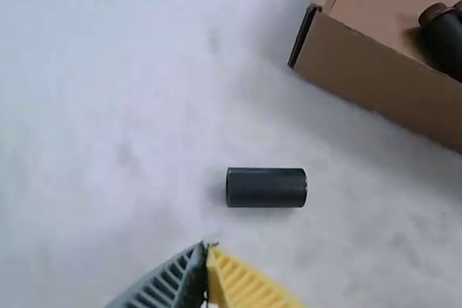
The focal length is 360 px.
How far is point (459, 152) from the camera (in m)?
0.187
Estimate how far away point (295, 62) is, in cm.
19.5
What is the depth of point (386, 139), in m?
0.188
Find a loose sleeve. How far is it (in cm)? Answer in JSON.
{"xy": [266, 187], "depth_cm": 15.6}
